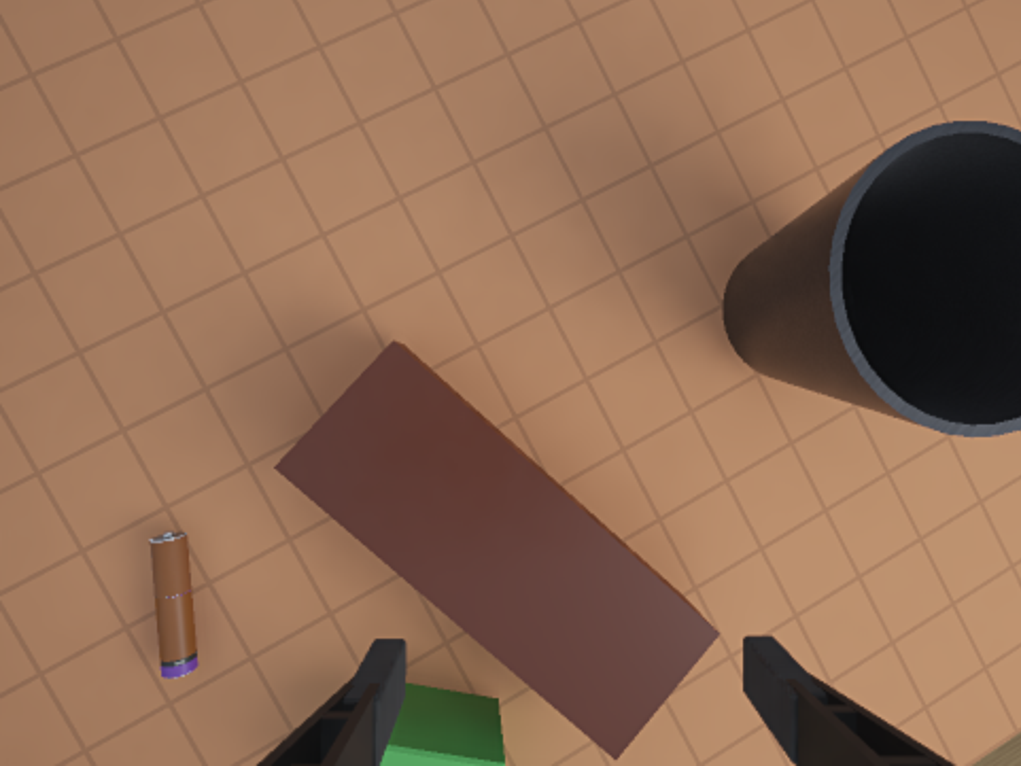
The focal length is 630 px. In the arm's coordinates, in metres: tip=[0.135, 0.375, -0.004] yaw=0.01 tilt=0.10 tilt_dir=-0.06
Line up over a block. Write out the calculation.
Block: pixel (499, 548)
Going straight down, the gripper lands at: (531, 549)
Offset right in the image ≈ -0.010 m
Offset up in the image ≈ 0.001 m
Image right, in the arm's axes = (cos(yaw), sin(yaw)) = (cos(0.01), sin(0.01)) = (1.000, 0.010)
Image up, in the arm's axes = (-sin(yaw), cos(yaw)) = (-0.010, 1.000)
Move = offset right * image right + offset up * image up = -0.010 * (1.000, 0.010) + 0.001 * (-0.010, 1.000) = (-0.010, 0.001) m
Goal = tip + move = (0.135, 0.375) + (-0.010, 0.001) = (0.125, 0.376) m
Length of the move = sqrt((-0.010)^2 + 0.001^2) = 0.010 m
Lined up to begin with (within 0.02 m)? 0.010 < 0.02, so yes
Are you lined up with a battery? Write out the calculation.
Battery: pixel (175, 603)
Going straight down, the gripper lands at: (531, 549)
Offset right in the image ≈ -0.111 m
Offset up in the image ≈ -0.020 m
Image right, in the arm's axes = (cos(yaw), sin(yaw)) = (cos(0.01), sin(0.01)) = (1.000, 0.010)
Image up, in the arm's axes = (-sin(yaw), cos(yaw)) = (-0.010, 1.000)
Move = offset right * image right + offset up * image up = -0.111 * (1.000, 0.010) + (-0.020) * (-0.010, 1.000) = (-0.111, -0.021) m
Goal = tip + move = (0.135, 0.375) + (-0.111, -0.021) = (0.024, 0.354) m
Length of the move = sqrt((-0.111)^2 + (-0.021)^2) = 0.113 m
Lined up (within 0.02 m)? 0.113 >= 0.02, so no
